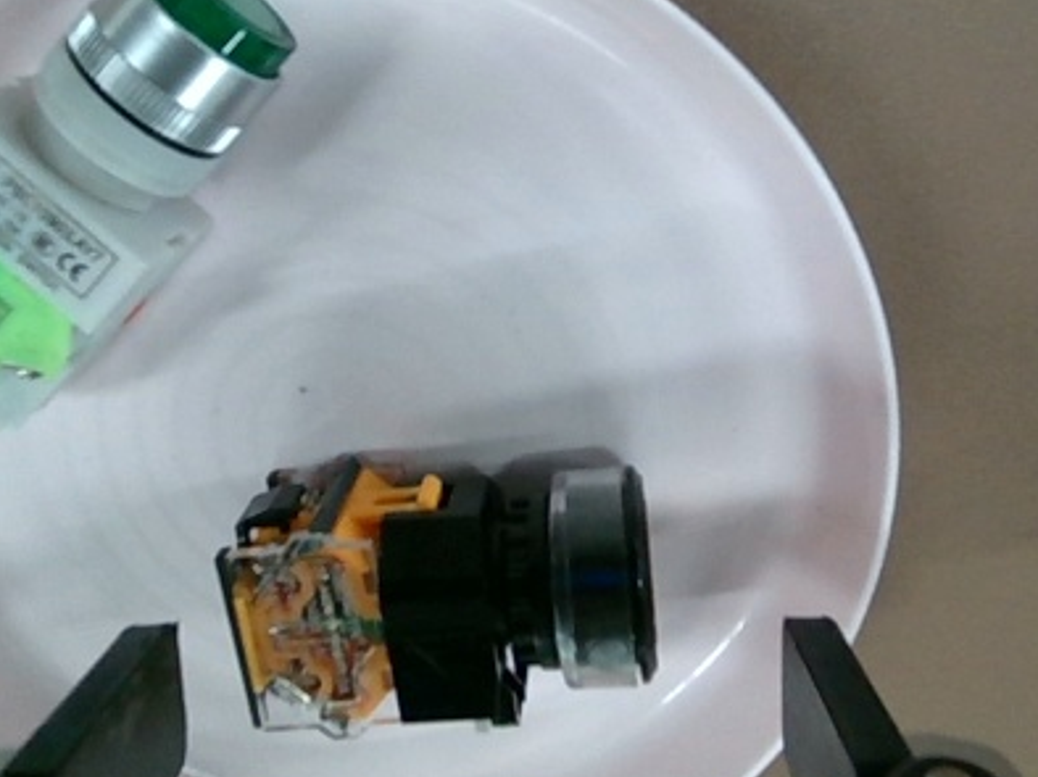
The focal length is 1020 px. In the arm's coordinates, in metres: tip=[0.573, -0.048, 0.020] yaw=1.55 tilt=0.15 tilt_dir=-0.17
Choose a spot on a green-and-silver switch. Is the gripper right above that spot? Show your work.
Green-and-silver switch: at (96, 169)
Going straight down, the gripper lands at: (481, 638)
Gap right in the picture ≈ -0.052 m
Gap up in the picture ≈ 0.077 m
Picture right, in the arm's axes = (cos(yaw), sin(yaw)) = (cos(1.55), sin(1.55)) = (0.021, 1.000)
Picture up, in the arm's axes = (-sin(yaw), cos(yaw)) = (-1.000, 0.021)
Move = gap right × picture right + gap up × picture up = -0.052 × (0.021, 1.000) + 0.077 × (-1.000, 0.021) = (-0.078, -0.050) m
New position = tip + move = (0.573, -0.048) + (-0.078, -0.050) = (0.495, -0.098) m
Length of the move = √((-0.078)² + (-0.050)²) = 0.093 m
Lined up (within 0.02 m)? 0.093 ≥ 0.02, so no
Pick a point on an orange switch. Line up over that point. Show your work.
Orange switch: at (436, 596)
Going straight down, the gripper lands at: (481, 638)
Gap right in the picture ≈ -0.006 m
Gap up in the picture ≈ 0.010 m
Picture right, in the arm's axes = (cos(yaw), sin(yaw)) = (cos(1.55), sin(1.55)) = (0.021, 1.000)
Picture up, in the arm's axes = (-sin(yaw), cos(yaw)) = (-1.000, 0.021)
Move = gap right × picture right + gap up × picture up = -0.006 × (0.021, 1.000) + 0.010 × (-1.000, 0.021) = (-0.010, -0.006) m
New position = tip + move = (0.573, -0.048) + (-0.010, -0.006) = (0.563, -0.054) m
Length of the move = √((-0.010)² + (-0.006)²) = 0.012 m
Lined up before the move (within 0.02 m)? 0.012 < 0.02, so yes
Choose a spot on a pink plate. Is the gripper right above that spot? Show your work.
Pink plate: at (570, 159)
Going straight down, the gripper lands at: (481, 638)
Gap right in the picture ≈ 0.015 m
Gap up in the picture ≈ 0.074 m
Picture right, in the arm's axes = (cos(yaw), sin(yaw)) = (cos(1.55), sin(1.55)) = (0.021, 1.000)
Picture up, in the arm's axes = (-sin(yaw), cos(yaw)) = (-1.000, 0.021)
Move = gap right × picture right + gap up × picture up = 0.015 × (0.021, 1.000) + 0.074 × (-1.000, 0.021) = (-0.074, 0.017) m
New position = tip + move = (0.573, -0.048) + (-0.074, 0.017) = (0.499, -0.031) m
Length of the move = √((-0.074)² + 0.017²) = 0.076 m
Lined up (within 0.02 m)? 0.076 ≥ 0.02, so no
